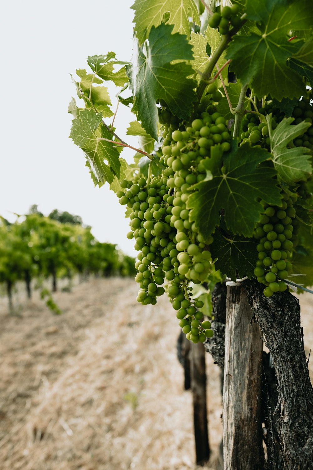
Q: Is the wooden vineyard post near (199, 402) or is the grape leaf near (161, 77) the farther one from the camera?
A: The wooden vineyard post.
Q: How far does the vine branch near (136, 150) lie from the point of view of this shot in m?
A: Approx. 0.487 m.
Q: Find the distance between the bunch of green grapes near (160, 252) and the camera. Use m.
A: Approx. 0.447 m.
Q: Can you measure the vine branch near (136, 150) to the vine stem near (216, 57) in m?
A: Approx. 0.151 m.
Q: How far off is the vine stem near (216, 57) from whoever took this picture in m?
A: Approx. 0.395 m.
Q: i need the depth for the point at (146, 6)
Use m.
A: Approx. 0.449 m.
